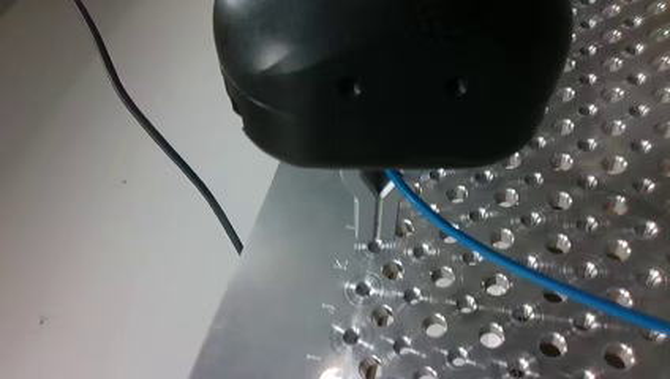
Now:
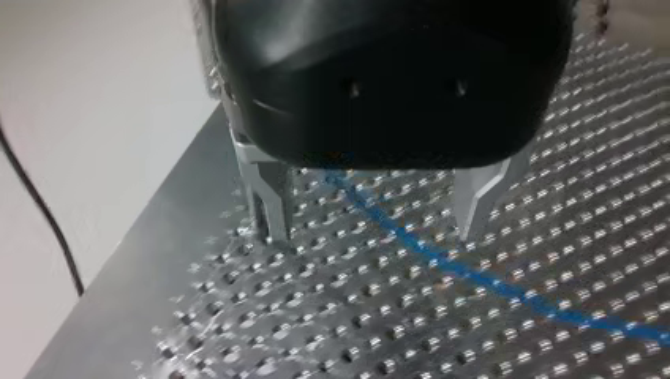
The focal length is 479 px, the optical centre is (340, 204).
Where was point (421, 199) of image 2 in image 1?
[643, 40]
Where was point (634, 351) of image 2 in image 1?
out of view
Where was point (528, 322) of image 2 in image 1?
out of view
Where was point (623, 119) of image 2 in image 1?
out of view
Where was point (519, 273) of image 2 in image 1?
out of view
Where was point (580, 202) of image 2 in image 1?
out of view
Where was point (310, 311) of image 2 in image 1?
[532, 210]
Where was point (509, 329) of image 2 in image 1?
out of view
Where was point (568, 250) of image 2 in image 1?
out of view
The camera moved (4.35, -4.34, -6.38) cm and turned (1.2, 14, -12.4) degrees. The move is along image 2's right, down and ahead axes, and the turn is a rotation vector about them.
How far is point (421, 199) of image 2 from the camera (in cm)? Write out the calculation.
Same point in image 1: (643, 40)
Lens distortion: small
Without the rotation = (643, 40) rotated by (-1.2, -14, 12.4) degrees = (521, 118)
Parallax in x = 521 - 421 = 100 px
Pixels from centre = 521 - 340 = 181 px
Depth = (focal length * move right - pixels from centre * move ahead) / parallax = (479 * 4.35 - 181 * (-6.38)) / 100 = (2083.65 - (-1154.78)) / 100 = 3238.43 / 100 = 32.4 cm
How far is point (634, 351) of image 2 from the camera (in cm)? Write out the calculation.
Same point in image 1: out of view, so can't triangulate
Depth ≈ 27.3 cm
